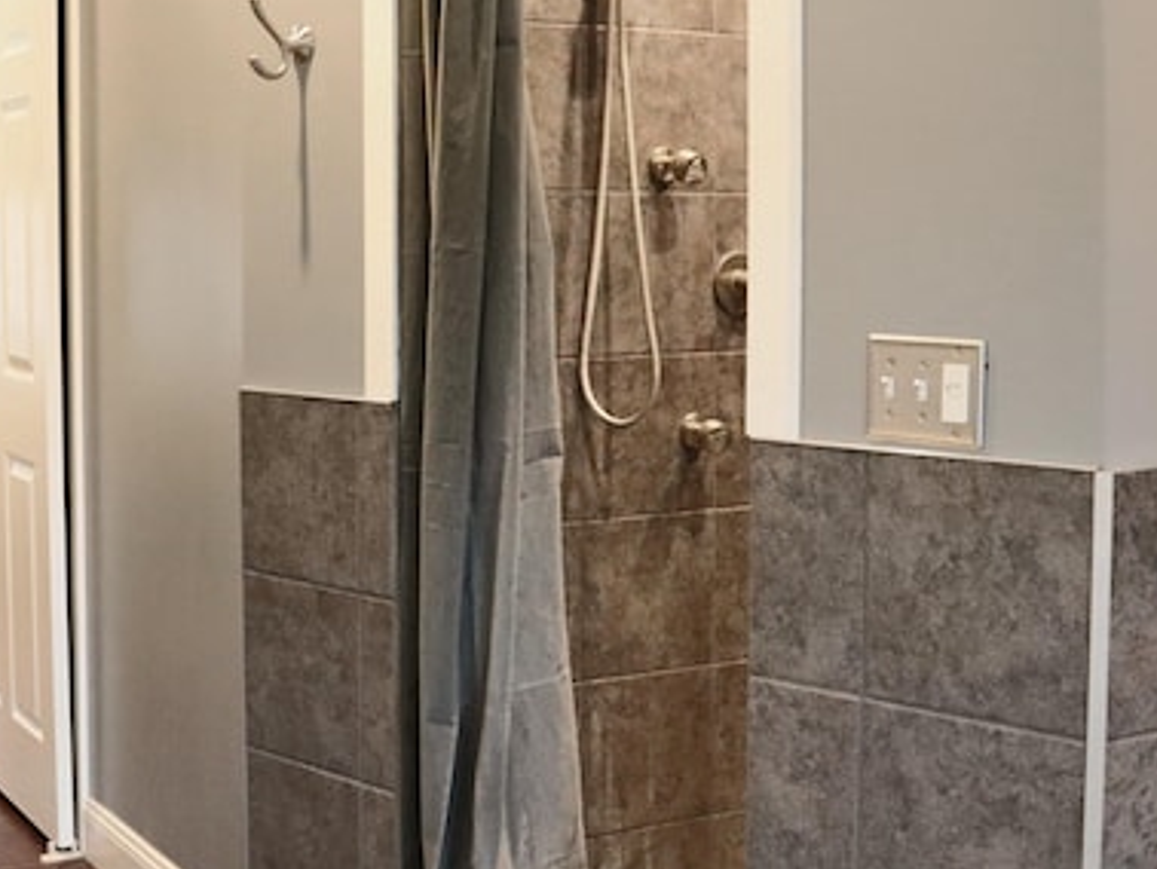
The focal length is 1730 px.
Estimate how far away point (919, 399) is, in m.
1.772
